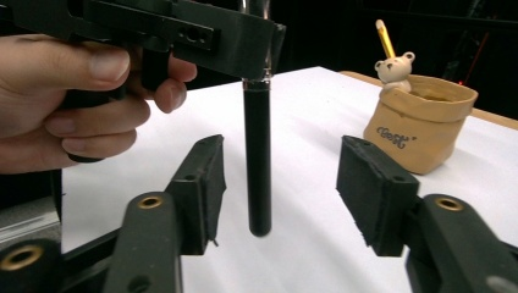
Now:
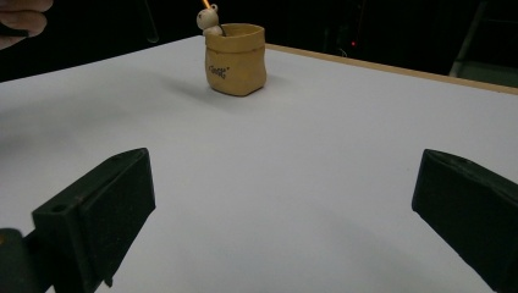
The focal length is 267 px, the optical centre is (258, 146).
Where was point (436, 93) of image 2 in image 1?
out of view
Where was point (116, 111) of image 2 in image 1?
hidden
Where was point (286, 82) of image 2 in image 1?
[472, 160]
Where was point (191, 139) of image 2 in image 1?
hidden
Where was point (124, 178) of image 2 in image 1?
on the gripper
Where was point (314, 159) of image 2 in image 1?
out of view
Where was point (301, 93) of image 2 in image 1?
[509, 186]
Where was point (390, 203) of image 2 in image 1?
out of view
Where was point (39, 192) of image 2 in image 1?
out of view
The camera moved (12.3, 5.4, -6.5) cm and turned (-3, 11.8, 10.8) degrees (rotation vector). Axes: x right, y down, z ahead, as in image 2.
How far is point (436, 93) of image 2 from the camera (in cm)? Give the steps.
In image 1: out of view, so can't triangulate
Depth ≈ 33.8 cm
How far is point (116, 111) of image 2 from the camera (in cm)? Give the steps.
In image 1: hidden, so can't triangulate
Depth ≈ 33.0 cm
